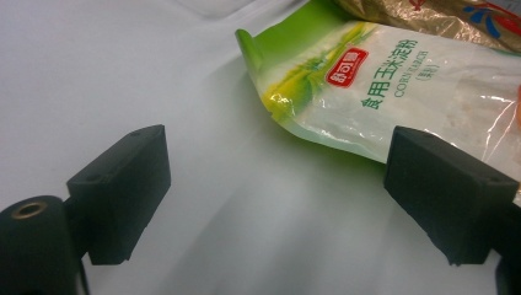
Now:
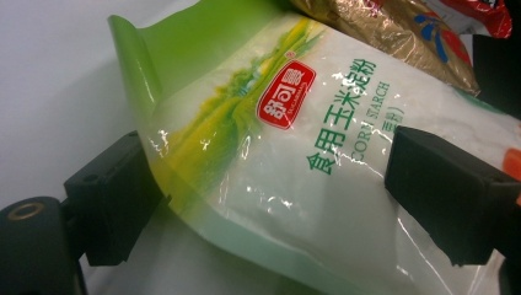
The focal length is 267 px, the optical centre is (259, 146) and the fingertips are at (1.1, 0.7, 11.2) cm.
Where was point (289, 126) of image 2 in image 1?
[349, 85]
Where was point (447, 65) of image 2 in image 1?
[500, 39]
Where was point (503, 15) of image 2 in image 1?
out of view
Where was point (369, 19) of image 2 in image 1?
[413, 12]
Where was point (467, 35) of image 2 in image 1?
out of view
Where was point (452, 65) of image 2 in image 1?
[505, 39]
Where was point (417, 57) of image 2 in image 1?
[464, 35]
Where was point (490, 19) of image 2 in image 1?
out of view
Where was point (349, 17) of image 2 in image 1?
[396, 14]
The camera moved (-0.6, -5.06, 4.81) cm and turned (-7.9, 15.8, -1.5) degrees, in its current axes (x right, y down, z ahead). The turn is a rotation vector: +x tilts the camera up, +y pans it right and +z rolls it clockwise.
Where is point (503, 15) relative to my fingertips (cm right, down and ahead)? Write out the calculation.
Same point in image 1: out of view, so can't triangulate
Depth by eye ≈ 21.7 cm
Right of the camera ≈ 20.0 cm
Down from the camera ≈ -10.8 cm
From the fingertips = (right, down, depth) - fingertips = (20.0, -10.8, 21.7) - (1.1, 0.7, 11.2) = (18.9, -11.5, 10.5) cm
If I closed now, would that point be between the fingertips? no
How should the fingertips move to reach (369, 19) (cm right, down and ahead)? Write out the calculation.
Same point in image 1: (413, 12)
Lens distortion: small
Corrected for the turn = (413, 12) rotated by (7.9, -15.8, 1.5) degrees = (338, -16)
Parallax in y = -16 - 19 = -35 px
Pixels from centre = -16 - 146 = -162 px
Depth = (focal length · move down - pixels from centre · move ahead) / parallax = (267 · (-5.06) - (-162) · 4.81) / (-35) = (-1351.02 - (-779.22)) / (-35) = -571.8 / (-35) = 16.3 cm
Right of the camera ≈ 6.8 cm
Down from the camera ≈ -7.9 cm
From the fingertips = (right, down, depth) - fingertips = (6.8, -7.9, 16.3) - (1.1, 0.7, 11.2) = (5.7, -8.6, 5.1) cm
If I closed now, would that point be between the fingertips? no
